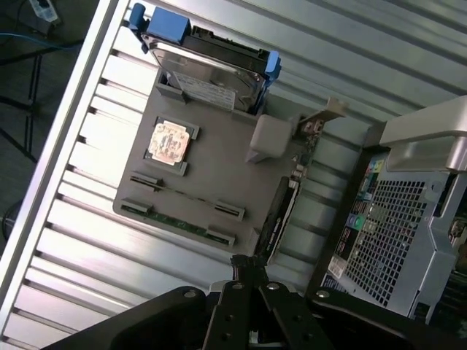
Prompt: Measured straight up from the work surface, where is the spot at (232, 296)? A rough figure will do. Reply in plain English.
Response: Its height is 11 in.

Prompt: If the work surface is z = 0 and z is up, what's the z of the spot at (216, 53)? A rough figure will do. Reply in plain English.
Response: Its height is 6 in.

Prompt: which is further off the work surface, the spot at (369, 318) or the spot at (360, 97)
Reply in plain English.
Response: It's the spot at (369, 318).

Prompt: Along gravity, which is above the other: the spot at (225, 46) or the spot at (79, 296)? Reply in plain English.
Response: The spot at (225, 46) is higher.

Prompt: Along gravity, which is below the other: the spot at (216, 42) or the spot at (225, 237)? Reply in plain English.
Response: The spot at (225, 237) is lower.

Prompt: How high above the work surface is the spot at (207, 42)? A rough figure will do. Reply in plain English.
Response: Its height is 6 in.

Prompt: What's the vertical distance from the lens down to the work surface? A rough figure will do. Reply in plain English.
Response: It's 15 in up.

